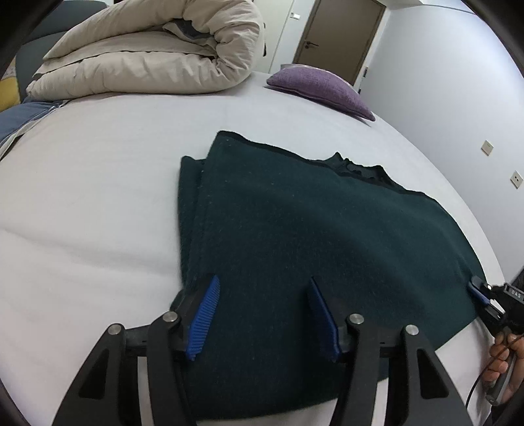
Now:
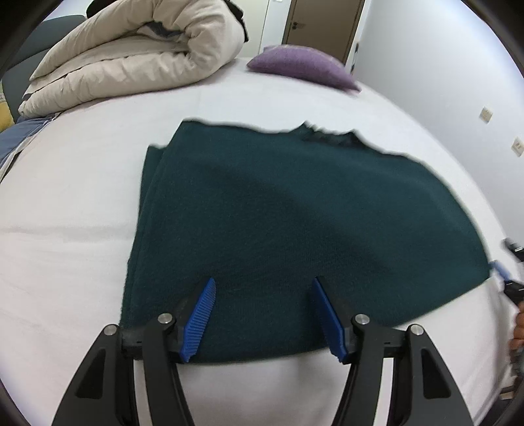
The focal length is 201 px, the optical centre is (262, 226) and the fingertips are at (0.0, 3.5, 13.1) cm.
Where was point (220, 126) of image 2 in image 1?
[262, 146]
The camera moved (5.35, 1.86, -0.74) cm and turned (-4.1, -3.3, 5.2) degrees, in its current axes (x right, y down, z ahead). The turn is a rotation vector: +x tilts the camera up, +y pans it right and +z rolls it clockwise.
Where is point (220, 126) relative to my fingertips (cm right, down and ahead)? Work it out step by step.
In image 1: (262, 146)
Lens distortion: too large to triangulate
Depth ≈ 24.2 cm
Right of the camera ≈ -5.6 cm
Down from the camera ≈ -13.3 cm
From the fingertips = (right, down, depth) - fingertips = (-5.6, -13.3, 24.2) - (0.0, 3.5, 13.1) = (-5.6, -16.8, 11.1) cm
Is that point where the fingertips would close? no
